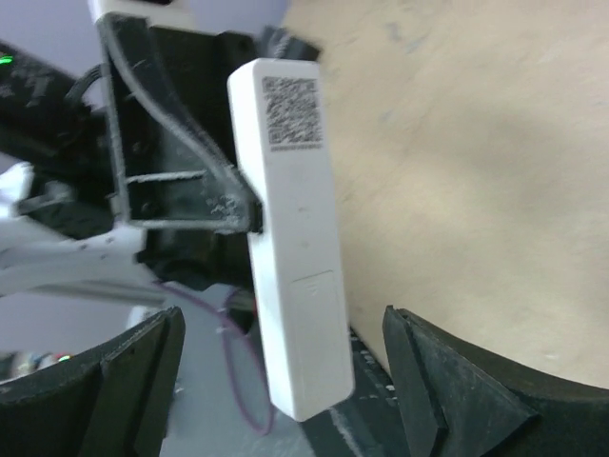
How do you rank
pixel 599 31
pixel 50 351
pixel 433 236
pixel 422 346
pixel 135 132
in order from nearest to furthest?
pixel 422 346, pixel 135 132, pixel 599 31, pixel 433 236, pixel 50 351

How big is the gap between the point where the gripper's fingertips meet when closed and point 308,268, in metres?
0.028

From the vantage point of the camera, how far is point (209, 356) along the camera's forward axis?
1.965 ft

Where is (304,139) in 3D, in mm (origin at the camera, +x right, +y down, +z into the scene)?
(0, -36, 167)

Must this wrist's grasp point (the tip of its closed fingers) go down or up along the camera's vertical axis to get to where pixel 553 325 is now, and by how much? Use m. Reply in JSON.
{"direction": "down", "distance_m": 0.029}

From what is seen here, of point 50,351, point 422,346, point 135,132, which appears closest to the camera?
point 422,346

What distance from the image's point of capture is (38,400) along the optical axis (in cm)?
5.9

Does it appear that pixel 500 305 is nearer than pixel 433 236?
Yes

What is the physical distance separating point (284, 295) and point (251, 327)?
14.93 inches

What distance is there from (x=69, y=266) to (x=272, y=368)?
0.342m

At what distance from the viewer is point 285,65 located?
162 mm

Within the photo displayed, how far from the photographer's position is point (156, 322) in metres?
0.115

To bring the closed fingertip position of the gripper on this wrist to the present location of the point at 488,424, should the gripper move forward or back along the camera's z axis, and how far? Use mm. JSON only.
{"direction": "back", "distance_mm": 76}

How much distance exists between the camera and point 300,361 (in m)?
0.172

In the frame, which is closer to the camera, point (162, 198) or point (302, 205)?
point (302, 205)

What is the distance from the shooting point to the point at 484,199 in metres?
0.301

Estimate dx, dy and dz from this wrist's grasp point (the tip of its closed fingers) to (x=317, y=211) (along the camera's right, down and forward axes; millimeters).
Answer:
(13, -35, 24)

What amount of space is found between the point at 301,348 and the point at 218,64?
158 millimetres

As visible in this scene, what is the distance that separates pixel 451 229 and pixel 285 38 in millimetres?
372

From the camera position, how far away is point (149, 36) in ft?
0.638

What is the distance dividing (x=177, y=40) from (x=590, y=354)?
11.05 inches

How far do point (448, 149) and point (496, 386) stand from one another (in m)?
0.291

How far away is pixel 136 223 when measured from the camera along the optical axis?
0.196 m

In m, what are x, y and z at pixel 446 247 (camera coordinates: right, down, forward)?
(0.108, 0.014, 0.318)

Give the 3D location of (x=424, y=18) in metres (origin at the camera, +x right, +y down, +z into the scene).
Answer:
(0.112, -0.195, 0.389)

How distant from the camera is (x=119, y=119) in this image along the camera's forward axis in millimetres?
193
